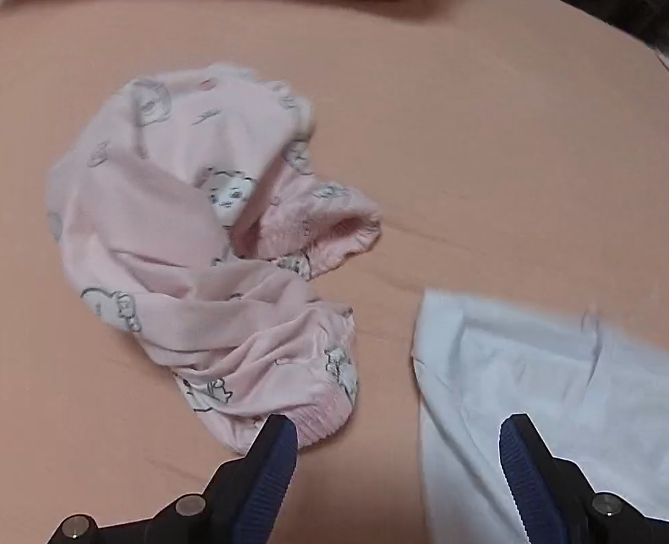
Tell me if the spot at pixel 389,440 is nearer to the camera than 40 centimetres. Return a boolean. true
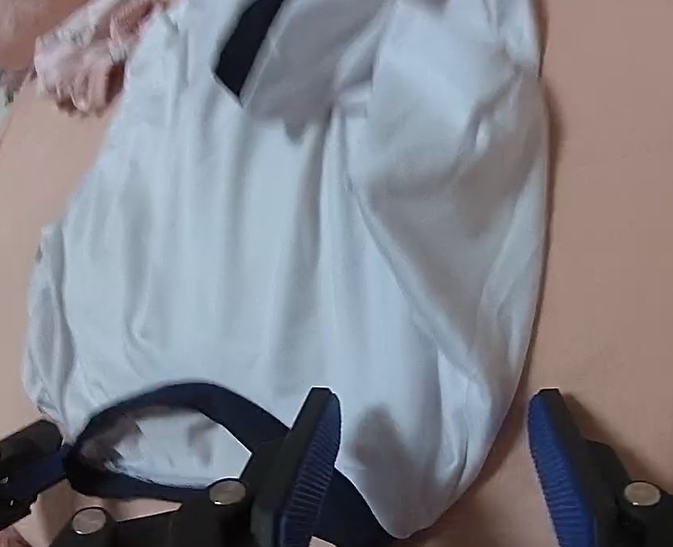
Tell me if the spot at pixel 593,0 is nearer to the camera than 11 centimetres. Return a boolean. false
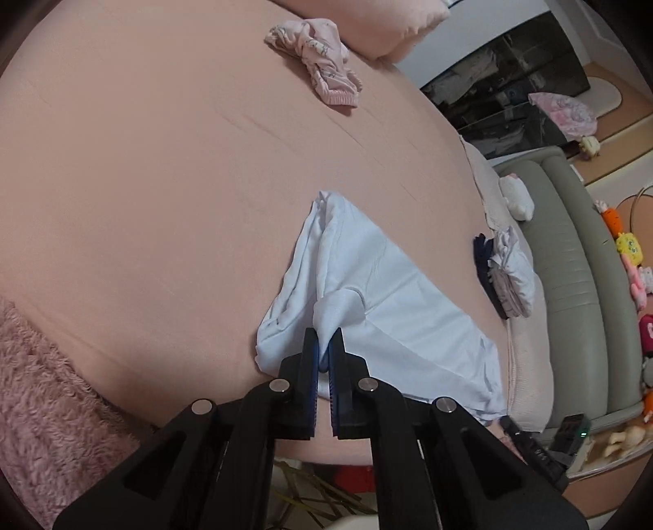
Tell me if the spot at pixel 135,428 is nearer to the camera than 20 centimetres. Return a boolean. true
